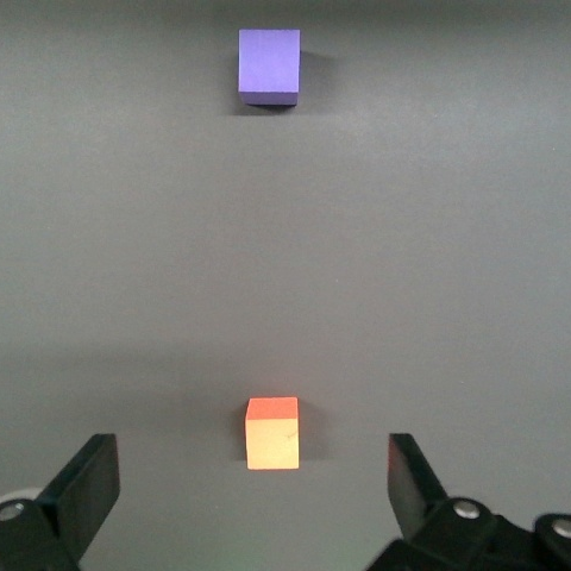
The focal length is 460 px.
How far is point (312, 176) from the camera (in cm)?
53.5
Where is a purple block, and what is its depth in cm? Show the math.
Pixel: (269, 52)
Opposite edges: (239, 67), (299, 67)
Size in the image = 299 - 239 = 60 px
Physical size ≈ 6.1 cm
Depth = focal length * physical size / size in the image = 460 * 6.1 / 60 = 46.8 cm
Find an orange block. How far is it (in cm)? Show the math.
Pixel: (273, 416)
Opposite edges: (271, 397), (272, 469)
Size in the image = sqrt((272 - 271)^2 + (469 - 397)^2) = 72 px
Physical size ≈ 8.4 cm
Depth = focal length * physical size / size in the image = 460 * 8.4 / 72 = 53.7 cm
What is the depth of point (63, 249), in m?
0.559
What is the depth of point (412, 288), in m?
0.554
